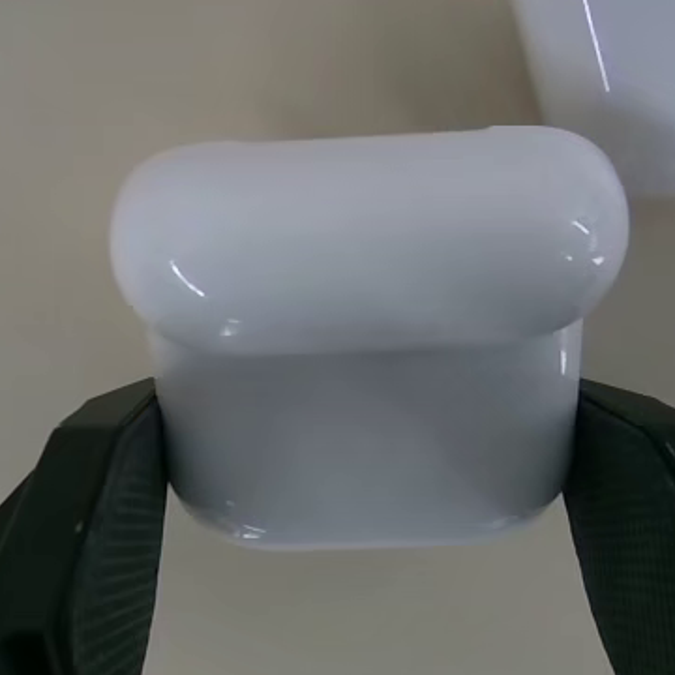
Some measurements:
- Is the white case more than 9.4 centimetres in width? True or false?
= false
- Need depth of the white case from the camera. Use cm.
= 7.8
